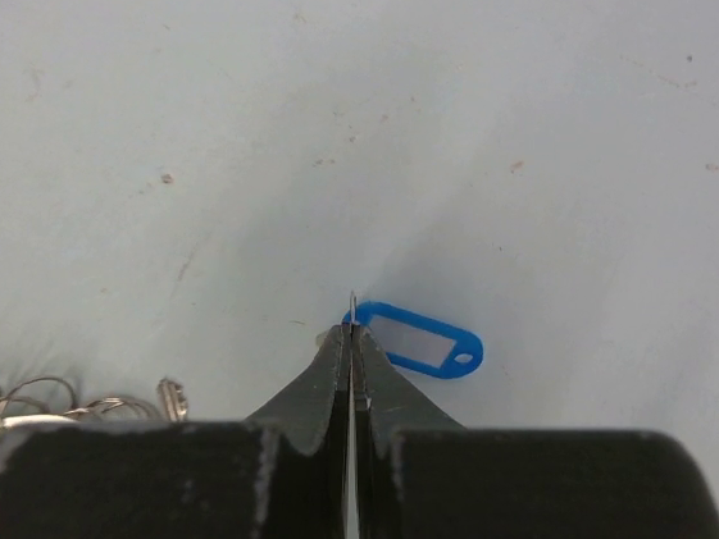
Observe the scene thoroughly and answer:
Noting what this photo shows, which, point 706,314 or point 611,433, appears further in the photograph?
point 706,314

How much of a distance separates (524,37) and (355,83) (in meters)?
0.07

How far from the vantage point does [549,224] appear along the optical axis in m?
0.19

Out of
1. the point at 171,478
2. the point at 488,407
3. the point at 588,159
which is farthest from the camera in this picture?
the point at 588,159

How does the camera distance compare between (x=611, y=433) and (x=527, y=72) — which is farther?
(x=527, y=72)

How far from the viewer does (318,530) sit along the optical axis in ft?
0.19

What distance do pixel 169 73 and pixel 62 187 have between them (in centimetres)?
6.1

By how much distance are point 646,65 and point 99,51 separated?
225 millimetres

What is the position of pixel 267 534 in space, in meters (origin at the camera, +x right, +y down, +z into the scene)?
(-0.006, 0.018, 0.034)

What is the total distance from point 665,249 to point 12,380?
0.24 meters

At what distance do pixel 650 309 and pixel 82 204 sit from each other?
0.21 metres

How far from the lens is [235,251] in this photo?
0.18m

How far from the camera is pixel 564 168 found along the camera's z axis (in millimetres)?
196

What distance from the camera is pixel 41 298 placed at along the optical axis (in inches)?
6.88

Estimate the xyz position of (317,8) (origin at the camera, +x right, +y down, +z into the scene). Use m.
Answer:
(-0.018, -0.109, 0.210)

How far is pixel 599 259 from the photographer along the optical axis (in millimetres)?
187

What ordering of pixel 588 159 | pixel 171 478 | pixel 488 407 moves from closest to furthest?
pixel 171 478 < pixel 488 407 < pixel 588 159

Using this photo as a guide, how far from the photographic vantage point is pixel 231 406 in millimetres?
168

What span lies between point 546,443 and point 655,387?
172mm

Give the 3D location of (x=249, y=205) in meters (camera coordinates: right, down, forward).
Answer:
(-0.041, -0.024, 0.187)

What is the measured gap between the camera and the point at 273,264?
0.18 meters

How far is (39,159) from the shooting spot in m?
0.19

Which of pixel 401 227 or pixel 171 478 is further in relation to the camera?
pixel 401 227
